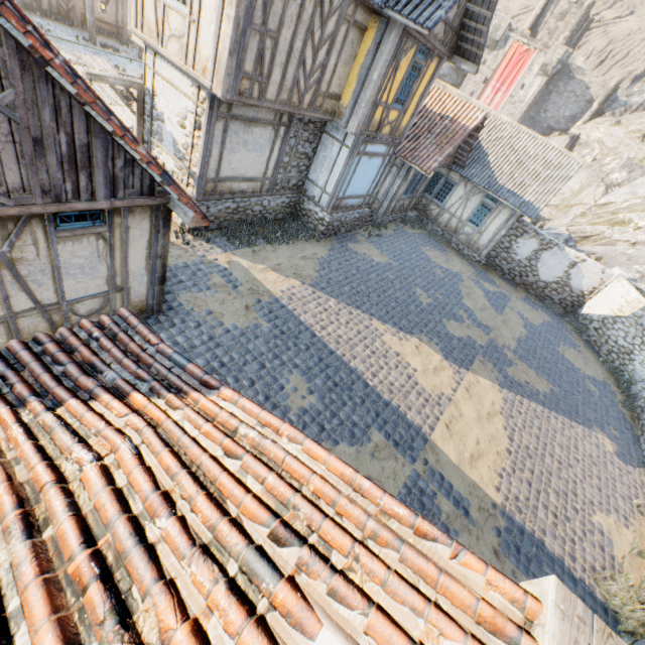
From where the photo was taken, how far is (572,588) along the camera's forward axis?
6.83 m

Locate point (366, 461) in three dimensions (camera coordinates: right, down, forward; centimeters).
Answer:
(95, 301, 702)

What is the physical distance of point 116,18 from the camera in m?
21.7

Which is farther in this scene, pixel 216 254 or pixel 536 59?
pixel 536 59

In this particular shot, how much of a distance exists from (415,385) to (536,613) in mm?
7920

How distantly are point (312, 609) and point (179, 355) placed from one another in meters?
2.21

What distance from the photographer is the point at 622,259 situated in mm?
21875

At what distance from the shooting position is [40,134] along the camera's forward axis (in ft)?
12.2

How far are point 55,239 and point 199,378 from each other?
3946mm

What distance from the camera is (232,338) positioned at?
794 cm

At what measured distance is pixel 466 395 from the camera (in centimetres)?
995

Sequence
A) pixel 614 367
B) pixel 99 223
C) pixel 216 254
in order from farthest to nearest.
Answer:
pixel 614 367 > pixel 216 254 > pixel 99 223

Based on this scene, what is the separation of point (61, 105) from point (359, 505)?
16.8 feet

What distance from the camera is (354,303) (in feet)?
36.2

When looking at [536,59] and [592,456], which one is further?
[536,59]

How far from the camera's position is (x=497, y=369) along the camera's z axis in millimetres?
11703

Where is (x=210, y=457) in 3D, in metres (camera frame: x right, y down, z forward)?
(-0.75, 0.90, 2.16)

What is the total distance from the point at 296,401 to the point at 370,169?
10.1 m

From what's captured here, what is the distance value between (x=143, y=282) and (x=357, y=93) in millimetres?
8667

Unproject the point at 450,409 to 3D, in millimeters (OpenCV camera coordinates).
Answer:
(3676, 2494, 9227)

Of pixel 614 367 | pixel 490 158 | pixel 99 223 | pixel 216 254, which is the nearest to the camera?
pixel 99 223

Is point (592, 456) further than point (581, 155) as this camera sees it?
No

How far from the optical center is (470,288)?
15922 millimetres
